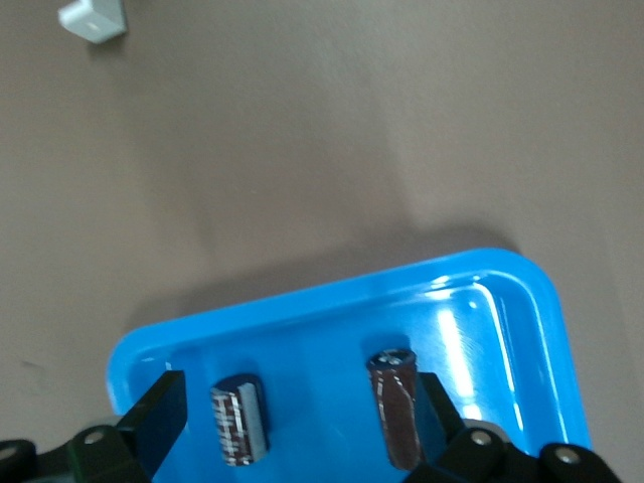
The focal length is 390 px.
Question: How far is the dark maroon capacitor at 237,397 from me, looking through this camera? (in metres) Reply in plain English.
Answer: From the viewpoint of this photo, the dark maroon capacitor at 237,397 is 0.23 metres away.

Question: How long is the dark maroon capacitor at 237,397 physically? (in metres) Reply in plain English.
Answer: In real life, the dark maroon capacitor at 237,397 is about 0.05 metres long.

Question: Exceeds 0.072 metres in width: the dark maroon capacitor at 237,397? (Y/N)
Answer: N

